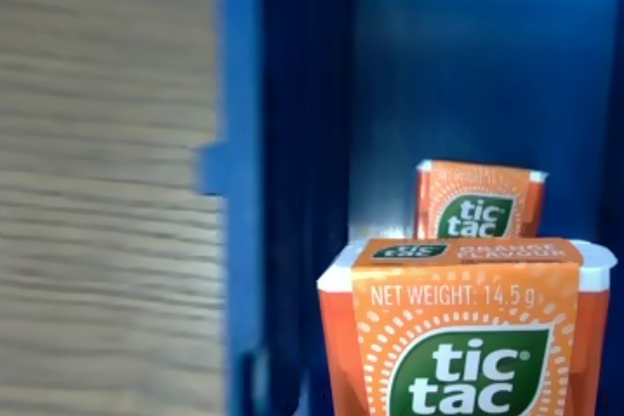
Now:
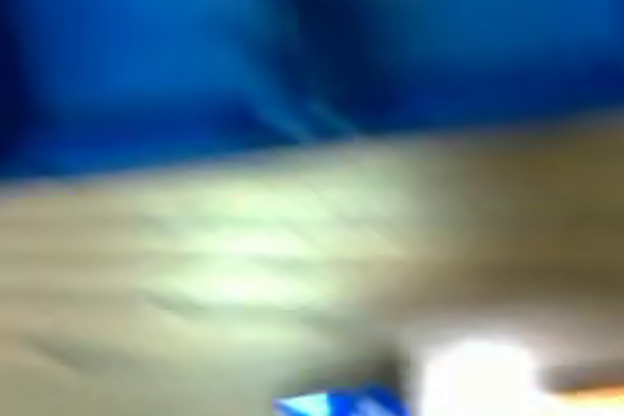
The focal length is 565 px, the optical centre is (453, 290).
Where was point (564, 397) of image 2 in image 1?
out of view
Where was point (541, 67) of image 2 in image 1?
out of view
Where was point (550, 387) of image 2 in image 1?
out of view
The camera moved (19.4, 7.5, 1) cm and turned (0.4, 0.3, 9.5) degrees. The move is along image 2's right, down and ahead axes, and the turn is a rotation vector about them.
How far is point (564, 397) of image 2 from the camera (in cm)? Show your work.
In image 1: out of view, so can't triangulate
Depth by eye ≈ 19.9 cm
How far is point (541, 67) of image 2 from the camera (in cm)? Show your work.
In image 1: out of view, so can't triangulate
Depth by eye ≈ 17.3 cm
